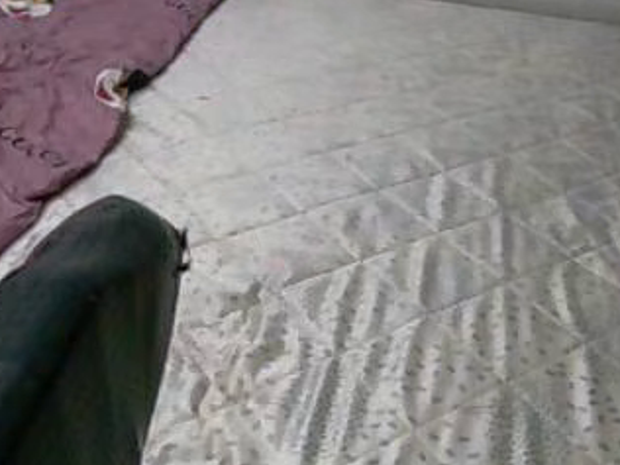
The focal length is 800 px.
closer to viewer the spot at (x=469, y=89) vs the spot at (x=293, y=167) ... The spot at (x=293, y=167).
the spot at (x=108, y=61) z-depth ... 100 centimetres.
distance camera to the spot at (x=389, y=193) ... 84 centimetres.
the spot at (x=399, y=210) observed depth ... 81 centimetres.
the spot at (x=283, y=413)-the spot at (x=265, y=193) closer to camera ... The spot at (x=283, y=413).
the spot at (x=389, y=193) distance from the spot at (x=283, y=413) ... 32 centimetres.
